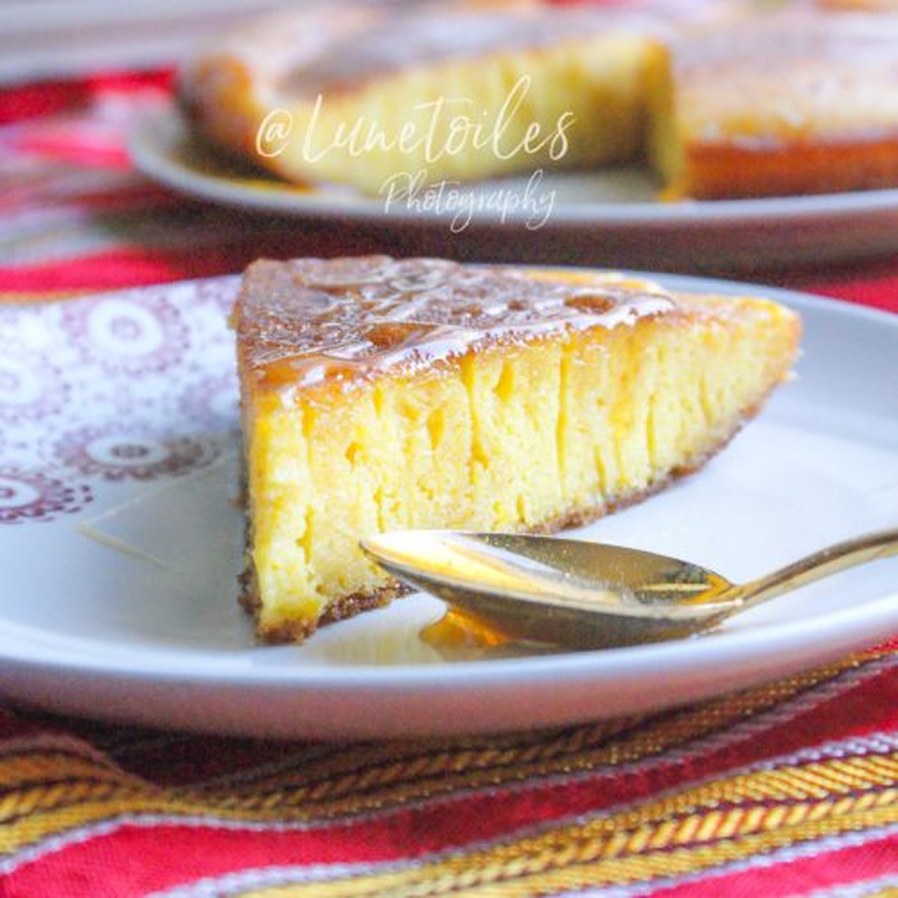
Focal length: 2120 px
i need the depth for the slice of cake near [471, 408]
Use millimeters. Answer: 354 mm or so.
